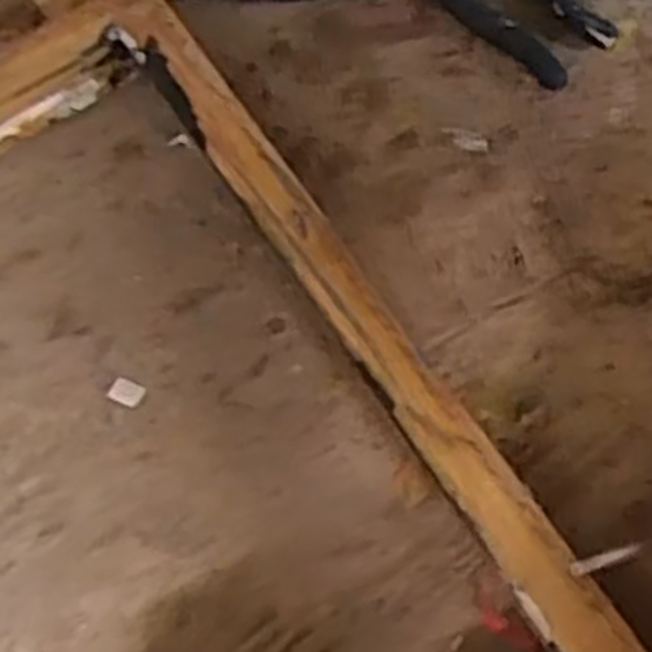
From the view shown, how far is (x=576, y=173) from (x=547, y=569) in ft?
0.710

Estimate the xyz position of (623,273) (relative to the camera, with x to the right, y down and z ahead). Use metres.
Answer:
(0.153, -0.027, 0.518)

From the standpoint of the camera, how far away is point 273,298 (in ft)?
1.759

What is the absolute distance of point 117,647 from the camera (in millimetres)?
481

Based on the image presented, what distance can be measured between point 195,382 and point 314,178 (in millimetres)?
126

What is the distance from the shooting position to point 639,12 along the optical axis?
22.26 inches

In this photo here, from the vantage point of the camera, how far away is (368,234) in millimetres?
535

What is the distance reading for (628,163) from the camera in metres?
0.536

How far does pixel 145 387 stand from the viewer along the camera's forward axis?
0.529m

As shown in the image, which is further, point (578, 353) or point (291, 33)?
point (291, 33)

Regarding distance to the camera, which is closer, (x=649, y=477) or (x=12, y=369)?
(x=649, y=477)

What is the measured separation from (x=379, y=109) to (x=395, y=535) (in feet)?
0.761

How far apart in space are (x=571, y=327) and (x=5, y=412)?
286 millimetres

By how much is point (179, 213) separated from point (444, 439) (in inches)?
7.78

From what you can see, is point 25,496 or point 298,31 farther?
point 298,31

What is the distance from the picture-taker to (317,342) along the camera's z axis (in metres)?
0.527

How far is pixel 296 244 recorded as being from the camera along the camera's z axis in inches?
19.57

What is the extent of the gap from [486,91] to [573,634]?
28.9 cm

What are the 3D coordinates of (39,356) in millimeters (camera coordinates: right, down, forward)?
(-144, 15, 533)

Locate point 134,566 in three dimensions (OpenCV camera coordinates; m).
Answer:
(-0.089, 0.112, 0.495)

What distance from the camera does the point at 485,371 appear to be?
0.504 metres
